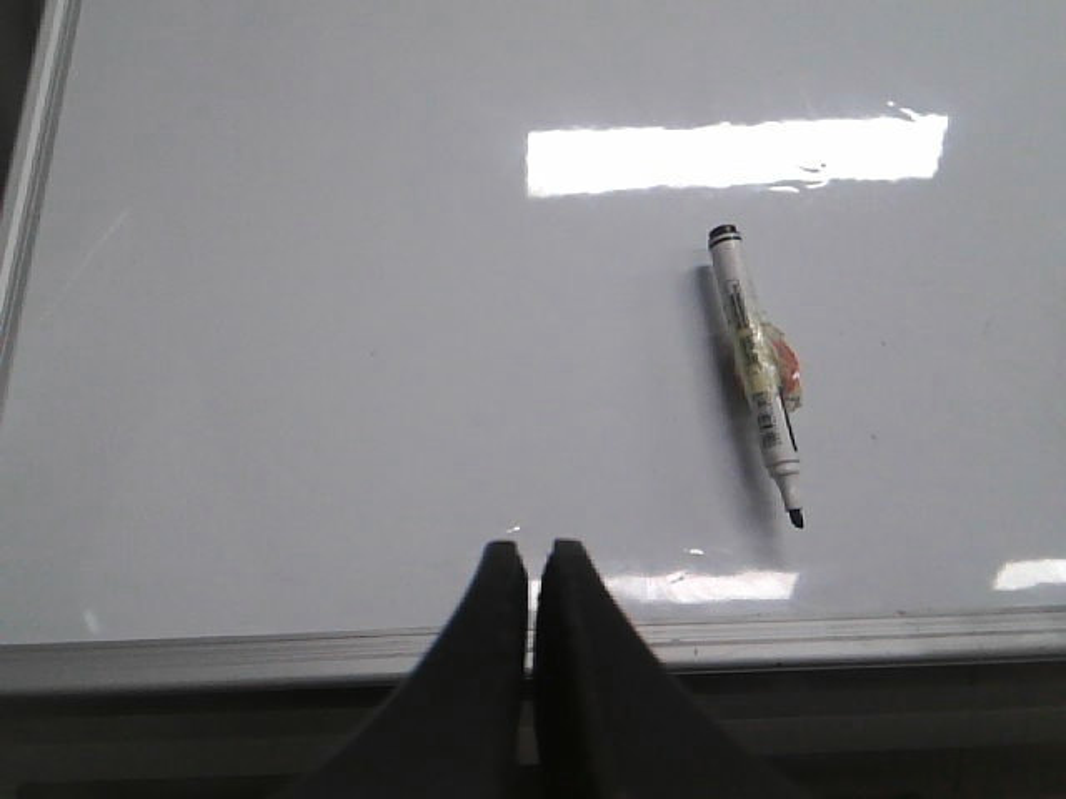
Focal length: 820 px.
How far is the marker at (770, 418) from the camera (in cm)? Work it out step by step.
Physical span ~ 13.7 cm
Endpoints: (723, 225), (797, 527)
Span in the image = sqrt((797 - 723)**2 + (527 - 225)**2) = 311 px
Distance = focal length * physical span / span in the image = 820 * 13.7 / 311 = 36.1 cm
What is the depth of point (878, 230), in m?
0.404
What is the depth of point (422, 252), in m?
0.387
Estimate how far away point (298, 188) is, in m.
0.395
